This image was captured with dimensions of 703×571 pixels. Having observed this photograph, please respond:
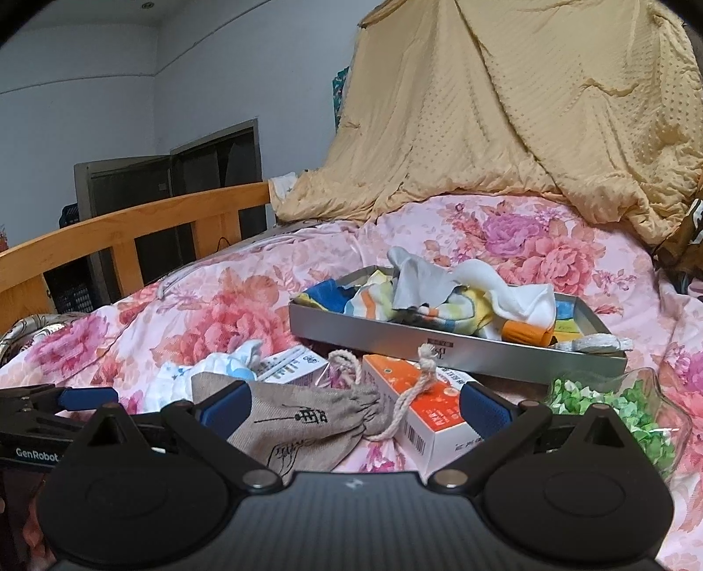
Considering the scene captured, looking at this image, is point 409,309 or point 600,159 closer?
point 409,309

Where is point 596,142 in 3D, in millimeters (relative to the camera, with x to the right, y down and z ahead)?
(622, -421, 589)

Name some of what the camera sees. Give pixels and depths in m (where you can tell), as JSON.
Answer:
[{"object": "pouch", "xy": [303, 422], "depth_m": 0.199}, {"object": "silver tray", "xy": [440, 345], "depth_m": 0.279}, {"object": "white cloth", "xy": [211, 369]}, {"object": "orange-and-white carton", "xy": [422, 404], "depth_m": 0.234}]

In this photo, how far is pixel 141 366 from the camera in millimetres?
272

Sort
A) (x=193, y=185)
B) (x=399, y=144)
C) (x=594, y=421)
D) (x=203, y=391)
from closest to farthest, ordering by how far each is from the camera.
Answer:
(x=594, y=421) → (x=203, y=391) → (x=399, y=144) → (x=193, y=185)

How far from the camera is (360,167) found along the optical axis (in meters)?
0.921

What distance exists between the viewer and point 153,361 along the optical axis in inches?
11.04

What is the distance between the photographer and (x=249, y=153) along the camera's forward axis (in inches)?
60.09

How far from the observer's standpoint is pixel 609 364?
0.698 ft

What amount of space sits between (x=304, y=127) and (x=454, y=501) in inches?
59.81

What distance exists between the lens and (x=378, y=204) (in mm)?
758

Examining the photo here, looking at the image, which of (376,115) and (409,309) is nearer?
(409,309)

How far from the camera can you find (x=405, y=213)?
690 mm

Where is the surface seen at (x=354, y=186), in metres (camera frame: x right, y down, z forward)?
(-0.004, -0.329, 0.854)

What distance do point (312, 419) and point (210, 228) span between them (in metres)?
0.548

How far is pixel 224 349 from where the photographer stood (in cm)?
31.5

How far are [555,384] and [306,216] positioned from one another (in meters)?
0.630

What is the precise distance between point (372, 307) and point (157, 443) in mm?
272
